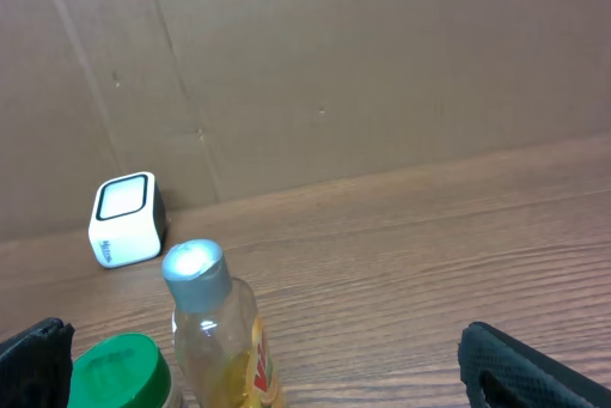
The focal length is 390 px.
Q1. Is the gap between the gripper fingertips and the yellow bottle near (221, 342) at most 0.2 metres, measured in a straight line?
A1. yes

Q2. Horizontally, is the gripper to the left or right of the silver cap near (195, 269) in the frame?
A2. right

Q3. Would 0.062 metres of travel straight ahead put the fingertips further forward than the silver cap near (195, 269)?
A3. no

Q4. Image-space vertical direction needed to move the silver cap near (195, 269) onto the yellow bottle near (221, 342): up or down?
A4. down

